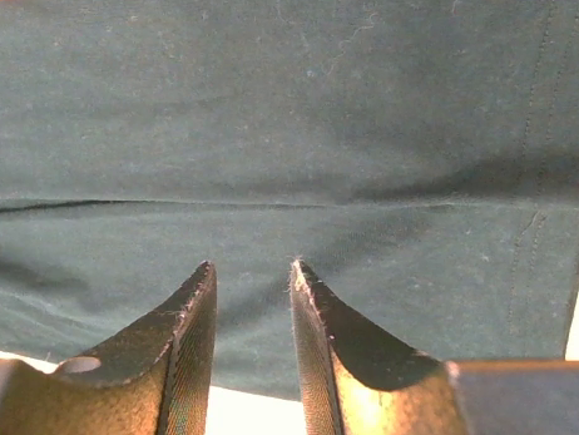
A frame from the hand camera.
[request] Determine the distance from pixel (189, 381) to pixel (506, 30). Use cm.
[reply] 14
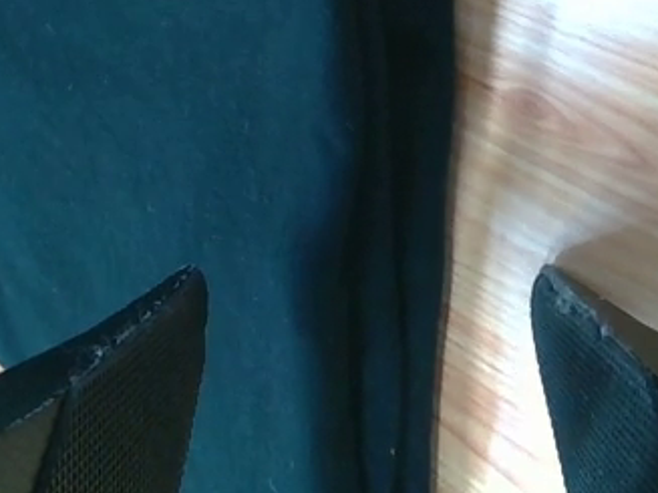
[request] Determine the distance from pixel (568, 395) to pixel (644, 232). Use cm.
[reply] 3
